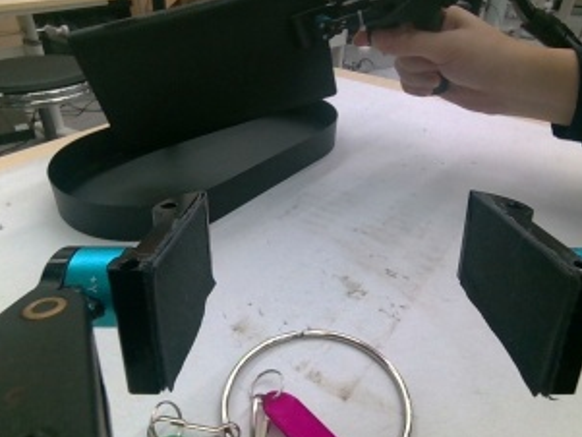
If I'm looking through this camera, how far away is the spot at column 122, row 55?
320mm
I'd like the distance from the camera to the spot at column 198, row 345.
226mm
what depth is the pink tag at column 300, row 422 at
182mm
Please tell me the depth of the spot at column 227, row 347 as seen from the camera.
225mm
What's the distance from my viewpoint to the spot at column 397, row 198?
361mm
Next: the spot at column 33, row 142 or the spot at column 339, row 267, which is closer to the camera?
The spot at column 339, row 267
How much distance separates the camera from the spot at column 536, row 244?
79mm
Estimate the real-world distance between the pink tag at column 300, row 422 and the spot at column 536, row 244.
140mm
